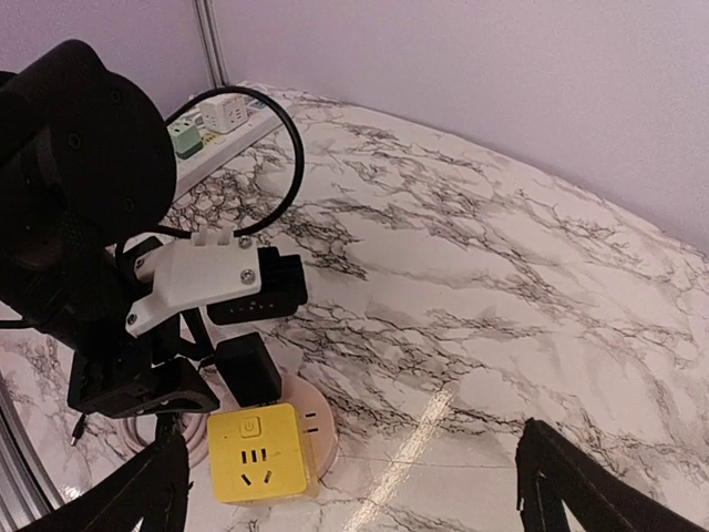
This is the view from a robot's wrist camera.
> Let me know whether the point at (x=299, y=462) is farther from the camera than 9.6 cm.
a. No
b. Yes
b.
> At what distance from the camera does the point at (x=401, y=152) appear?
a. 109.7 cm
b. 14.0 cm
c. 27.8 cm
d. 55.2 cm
d.
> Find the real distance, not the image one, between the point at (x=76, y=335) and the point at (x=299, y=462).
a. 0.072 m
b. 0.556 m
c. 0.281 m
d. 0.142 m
d.
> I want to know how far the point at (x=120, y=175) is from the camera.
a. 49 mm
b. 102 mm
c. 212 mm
b.
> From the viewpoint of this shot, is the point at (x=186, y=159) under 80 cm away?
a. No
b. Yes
b.
